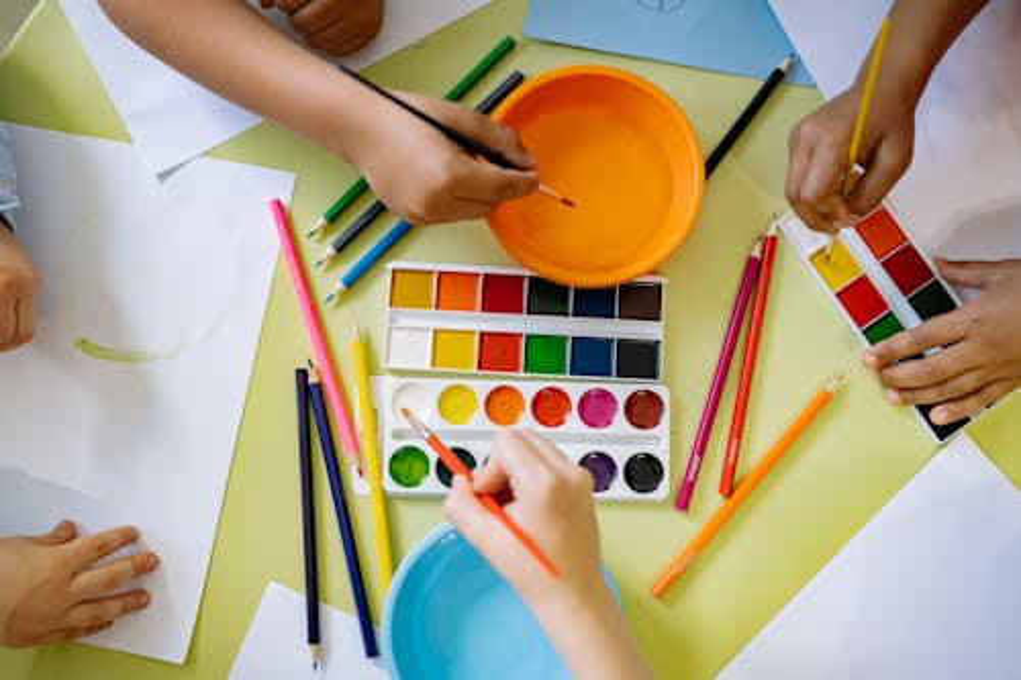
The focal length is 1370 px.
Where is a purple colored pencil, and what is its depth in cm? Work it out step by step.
Pixel: (719, 378)
Edges: (681, 511), (760, 239)
Apparent size = sqrt((760 - 681)**2 + (511 - 239)**2) = 283 px
Actual size ~ 17.4 cm
Depth = focal length * actual size / apparent size = 1370 * 17.4 / 283 = 84.2 cm
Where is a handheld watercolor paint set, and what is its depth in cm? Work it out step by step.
Pixel: (531, 405)
Edges: (380, 421), (666, 438)
Apparent size = sqrt((666 - 380)**2 + (438 - 421)**2) = 287 px
Actual size ~ 17.5 cm
Depth = focal length * actual size / apparent size = 1370 * 17.5 / 287 = 83.5 cm
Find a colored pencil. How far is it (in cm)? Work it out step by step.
Pixel: (307, 515)
Edges: (301, 368), (315, 666)
Apparent size = sqrt((315 - 301)**2 + (666 - 368)**2) = 298 px
Actual size ~ 17.8 cm
Depth = focal length * actual size / apparent size = 1370 * 17.8 / 298 = 81.8 cm
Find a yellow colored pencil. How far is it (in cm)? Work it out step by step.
Pixel: (372, 458)
Edges: (356, 323), (384, 593)
Apparent size = sqrt((384 - 356)**2 + (593 - 323)**2) = 271 px
Actual size ~ 16.3 cm
Depth = focal length * actual size / apparent size = 1370 * 16.3 / 271 = 82.4 cm
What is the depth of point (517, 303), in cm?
84.5
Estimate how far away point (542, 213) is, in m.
0.834
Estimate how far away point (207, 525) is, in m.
0.822
